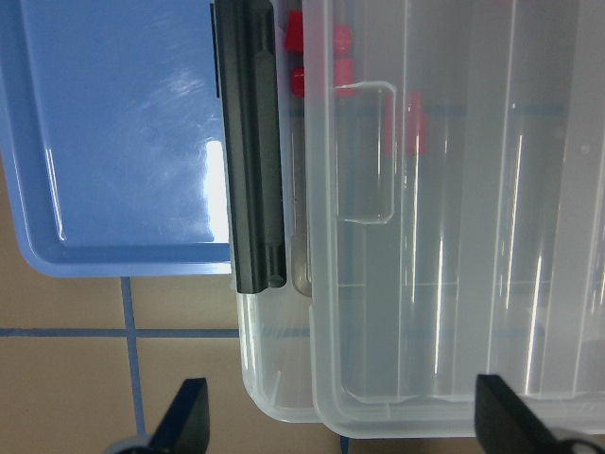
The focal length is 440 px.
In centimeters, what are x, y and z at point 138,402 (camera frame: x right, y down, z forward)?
(-19.3, 20.1, 50.8)

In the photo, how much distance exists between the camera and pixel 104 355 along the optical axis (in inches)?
19.42

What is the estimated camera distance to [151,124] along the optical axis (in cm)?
42.8

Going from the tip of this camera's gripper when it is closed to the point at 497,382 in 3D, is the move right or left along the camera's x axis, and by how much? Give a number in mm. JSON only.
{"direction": "right", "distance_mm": 48}

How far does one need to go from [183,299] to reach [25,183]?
191 mm

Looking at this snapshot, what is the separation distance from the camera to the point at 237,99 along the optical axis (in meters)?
0.25

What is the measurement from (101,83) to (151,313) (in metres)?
0.24

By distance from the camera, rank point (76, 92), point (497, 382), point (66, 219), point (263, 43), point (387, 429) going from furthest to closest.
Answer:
1. point (66, 219)
2. point (76, 92)
3. point (387, 429)
4. point (263, 43)
5. point (497, 382)

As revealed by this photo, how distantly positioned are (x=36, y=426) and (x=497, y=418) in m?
0.57

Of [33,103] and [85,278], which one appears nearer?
[33,103]

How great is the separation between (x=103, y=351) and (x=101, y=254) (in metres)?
0.12

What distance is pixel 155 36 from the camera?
0.41 metres

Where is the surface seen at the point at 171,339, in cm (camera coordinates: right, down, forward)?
(-14.8, 12.2, 48.7)

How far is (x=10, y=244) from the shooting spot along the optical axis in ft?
1.51

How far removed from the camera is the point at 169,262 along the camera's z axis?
1.440 ft

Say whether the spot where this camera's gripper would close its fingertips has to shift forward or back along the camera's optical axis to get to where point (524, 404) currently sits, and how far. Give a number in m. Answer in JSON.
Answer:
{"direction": "back", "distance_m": 0.037}

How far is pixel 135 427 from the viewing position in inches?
20.31

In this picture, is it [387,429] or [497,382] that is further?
[387,429]

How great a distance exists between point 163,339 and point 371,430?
0.28 m

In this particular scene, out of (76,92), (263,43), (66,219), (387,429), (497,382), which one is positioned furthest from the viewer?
(66,219)

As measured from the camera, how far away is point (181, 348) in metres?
0.49

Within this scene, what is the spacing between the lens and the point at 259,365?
0.989ft

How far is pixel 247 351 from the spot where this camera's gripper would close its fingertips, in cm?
14.7

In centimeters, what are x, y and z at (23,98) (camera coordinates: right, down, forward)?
(-26.6, -12.3, 41.3)

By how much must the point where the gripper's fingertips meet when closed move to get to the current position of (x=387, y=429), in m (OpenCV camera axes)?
(0.042, 0.075, 0.129)

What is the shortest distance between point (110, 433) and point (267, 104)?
459 millimetres

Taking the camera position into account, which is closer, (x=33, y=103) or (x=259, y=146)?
(x=259, y=146)
